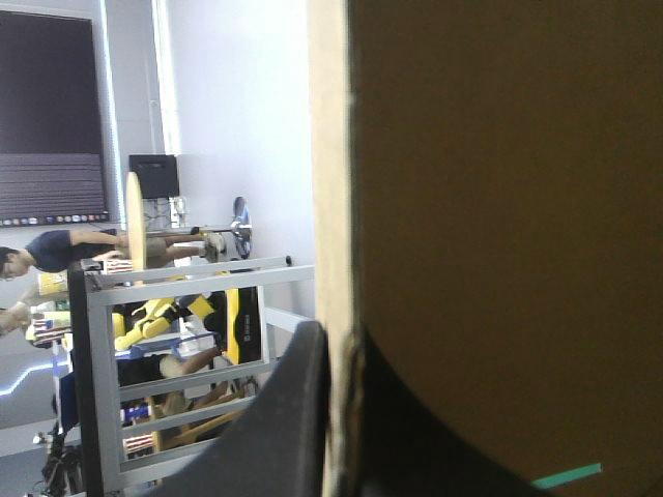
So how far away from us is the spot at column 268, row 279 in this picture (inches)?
about 50.4 inches
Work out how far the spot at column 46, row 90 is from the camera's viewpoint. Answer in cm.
about 375.4 centimeters
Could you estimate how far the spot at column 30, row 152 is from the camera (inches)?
about 146.3 inches
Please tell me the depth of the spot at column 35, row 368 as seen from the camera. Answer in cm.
about 379.8 centimeters
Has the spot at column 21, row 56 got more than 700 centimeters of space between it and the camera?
no
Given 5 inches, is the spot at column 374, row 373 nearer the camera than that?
yes
